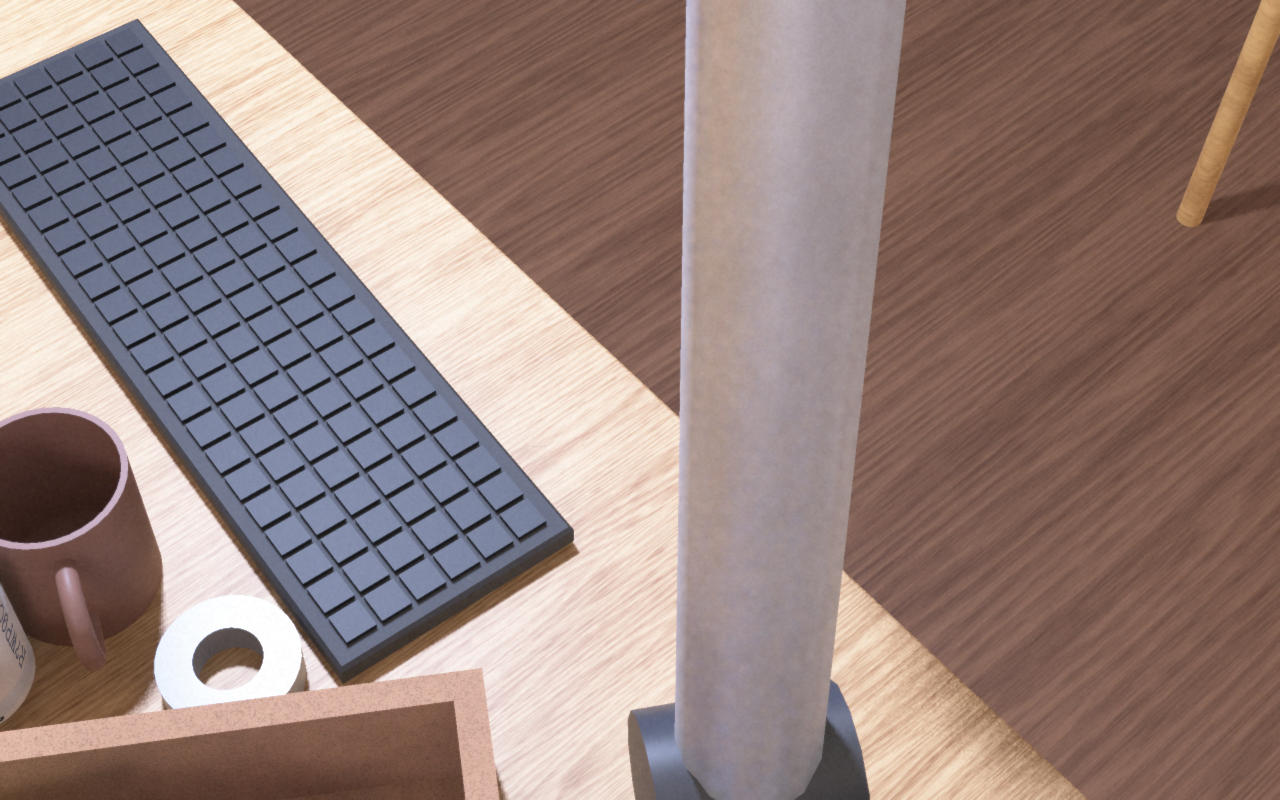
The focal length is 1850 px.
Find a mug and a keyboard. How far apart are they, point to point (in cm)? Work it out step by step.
Mug: pixel (56, 501), depth ≈ 88.0 cm
Keyboard: pixel (261, 354), depth ≈ 93.5 cm
Gap in the image plane ≈ 11.2 cm
Depth gap = 93.5 - 88.0 = 5.5 cm
Straight-line distance = √(gap in the image plane² + depth gap²) = √(11.2² + 5.5²) = 12.5 cm
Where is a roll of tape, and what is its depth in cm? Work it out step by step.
Position in the image: (222, 633)
Opposite edges: (155, 658), (299, 639)
Size in the image = √((299 - 155)² + (658 - 639)²) = 145 px
Physical size ≈ 6.4 cm
Depth = focal length · physical size / size in the image = 1850 · 6.4 / 145 = 81.7 cm
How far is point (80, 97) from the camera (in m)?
1.036
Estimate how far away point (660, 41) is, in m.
2.197
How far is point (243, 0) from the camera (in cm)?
221.6
